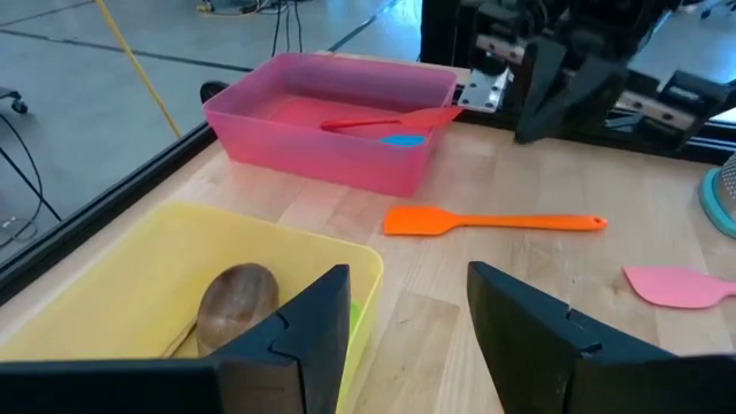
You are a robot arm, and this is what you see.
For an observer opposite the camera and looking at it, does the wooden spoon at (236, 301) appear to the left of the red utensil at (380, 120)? No
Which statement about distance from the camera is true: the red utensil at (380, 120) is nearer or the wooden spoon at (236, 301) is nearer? The wooden spoon is nearer
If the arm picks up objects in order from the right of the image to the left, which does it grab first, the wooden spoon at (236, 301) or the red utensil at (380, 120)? The red utensil
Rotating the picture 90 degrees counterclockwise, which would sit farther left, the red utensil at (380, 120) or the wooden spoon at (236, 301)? The red utensil
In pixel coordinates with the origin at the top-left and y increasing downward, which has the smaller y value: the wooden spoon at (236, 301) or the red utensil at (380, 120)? The red utensil
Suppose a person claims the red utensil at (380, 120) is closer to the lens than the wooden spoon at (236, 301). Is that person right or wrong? Wrong
